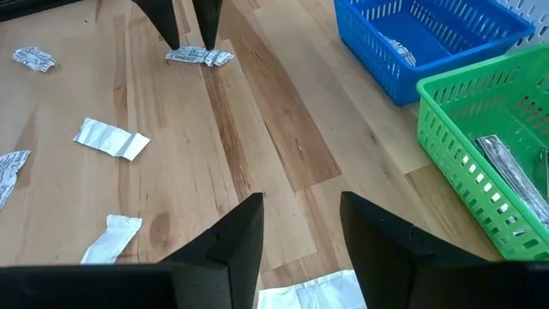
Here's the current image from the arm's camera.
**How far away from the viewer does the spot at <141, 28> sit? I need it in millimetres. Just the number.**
385

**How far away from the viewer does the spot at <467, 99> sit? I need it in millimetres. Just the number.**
224

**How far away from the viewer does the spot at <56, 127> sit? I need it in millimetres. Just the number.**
295

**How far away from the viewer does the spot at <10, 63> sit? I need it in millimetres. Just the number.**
370

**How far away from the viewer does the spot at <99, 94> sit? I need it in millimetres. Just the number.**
317

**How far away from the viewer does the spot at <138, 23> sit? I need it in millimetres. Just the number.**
394

